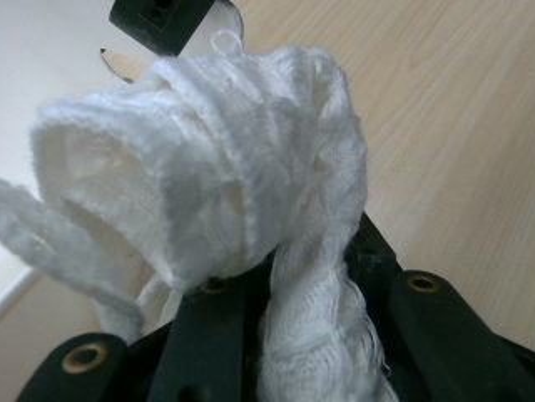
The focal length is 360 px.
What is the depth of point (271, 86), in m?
0.068
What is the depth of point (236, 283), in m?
0.074
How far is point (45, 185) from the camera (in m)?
0.071
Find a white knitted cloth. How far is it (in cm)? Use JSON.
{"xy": [199, 166], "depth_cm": 6.1}
